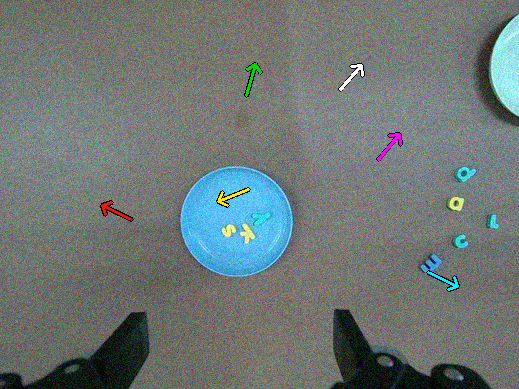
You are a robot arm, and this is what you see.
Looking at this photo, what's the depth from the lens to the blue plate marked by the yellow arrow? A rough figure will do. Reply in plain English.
From where the picture was taken, the blue plate marked by the yellow arrow is about 57 centimetres away.
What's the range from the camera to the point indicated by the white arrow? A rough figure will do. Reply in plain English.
The depth at the point indicated by the white arrow is 55 centimetres.
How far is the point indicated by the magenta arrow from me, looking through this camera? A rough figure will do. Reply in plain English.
From where the picture was taken, the point indicated by the magenta arrow is about 56 centimetres away.
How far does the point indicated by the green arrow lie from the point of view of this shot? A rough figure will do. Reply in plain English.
Measured from the camera, the point indicated by the green arrow is 55 centimetres away.
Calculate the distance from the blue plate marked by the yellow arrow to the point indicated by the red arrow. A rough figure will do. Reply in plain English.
The 3D distance between the blue plate marked by the yellow arrow and the point indicated by the red arrow comes to 22 centimetres.
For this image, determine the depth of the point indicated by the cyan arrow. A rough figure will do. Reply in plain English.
In camera coordinates, the point indicated by the cyan arrow has a depth of 59 centimetres.
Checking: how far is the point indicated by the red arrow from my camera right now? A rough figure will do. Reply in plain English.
The point indicated by the red arrow appears at a camera distance of 58 centimetres.
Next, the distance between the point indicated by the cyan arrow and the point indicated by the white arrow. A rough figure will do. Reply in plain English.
From the point indicated by the cyan arrow to the point indicated by the white arrow it is 45 centimetres.
